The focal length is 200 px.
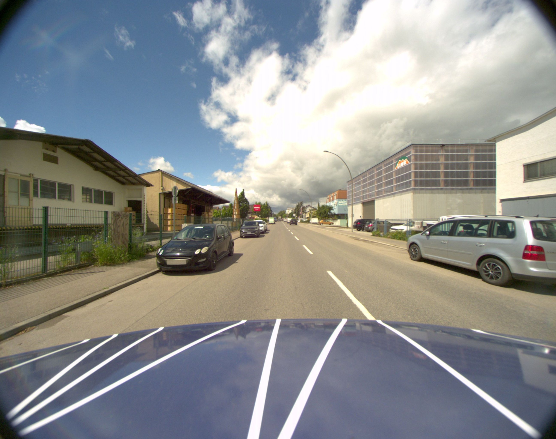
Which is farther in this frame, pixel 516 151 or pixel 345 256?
pixel 516 151

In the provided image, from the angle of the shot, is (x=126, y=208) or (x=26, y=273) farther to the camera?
(x=126, y=208)

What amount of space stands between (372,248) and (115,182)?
22.3m

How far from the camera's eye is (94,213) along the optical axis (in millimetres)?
15995

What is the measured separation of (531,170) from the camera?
16.2m

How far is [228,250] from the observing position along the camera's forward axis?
8142 mm

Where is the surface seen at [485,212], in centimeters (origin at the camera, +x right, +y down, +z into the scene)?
(2939, -124, 2781)

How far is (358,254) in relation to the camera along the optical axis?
9.64 metres

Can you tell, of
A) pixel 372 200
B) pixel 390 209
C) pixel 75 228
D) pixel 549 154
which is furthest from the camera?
pixel 372 200

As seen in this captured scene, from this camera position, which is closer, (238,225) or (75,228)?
(75,228)

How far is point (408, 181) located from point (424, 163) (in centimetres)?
598

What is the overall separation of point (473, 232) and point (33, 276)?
11984 millimetres

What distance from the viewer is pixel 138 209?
19152 millimetres

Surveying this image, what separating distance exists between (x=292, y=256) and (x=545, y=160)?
2159cm

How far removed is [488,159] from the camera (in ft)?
96.3

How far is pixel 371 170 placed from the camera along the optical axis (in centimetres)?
4041

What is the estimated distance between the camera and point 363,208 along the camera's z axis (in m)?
45.1

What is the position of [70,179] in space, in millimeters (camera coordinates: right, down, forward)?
(-15153, -3084, 14204)

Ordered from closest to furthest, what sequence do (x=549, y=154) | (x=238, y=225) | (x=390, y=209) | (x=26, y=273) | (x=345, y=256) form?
(x=26, y=273) → (x=345, y=256) → (x=549, y=154) → (x=238, y=225) → (x=390, y=209)

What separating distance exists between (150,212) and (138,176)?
696cm

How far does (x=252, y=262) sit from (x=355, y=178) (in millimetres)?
47460

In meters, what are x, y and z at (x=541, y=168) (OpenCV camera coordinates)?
(20.98, -4.27, 15.60)

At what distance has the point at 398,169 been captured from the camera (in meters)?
31.2
